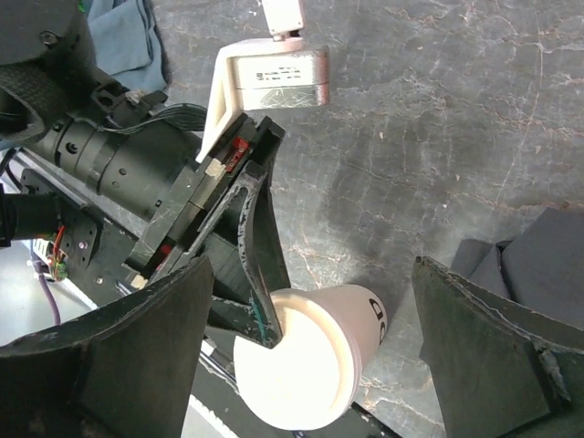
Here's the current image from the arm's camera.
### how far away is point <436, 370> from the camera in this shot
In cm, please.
11.9 cm

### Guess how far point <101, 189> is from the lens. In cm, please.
21.0 cm

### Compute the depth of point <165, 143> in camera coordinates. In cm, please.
20.7 cm

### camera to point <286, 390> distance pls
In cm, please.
25.1 cm

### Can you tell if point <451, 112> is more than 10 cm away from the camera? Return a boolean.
true

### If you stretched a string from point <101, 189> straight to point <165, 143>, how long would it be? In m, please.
0.041 m

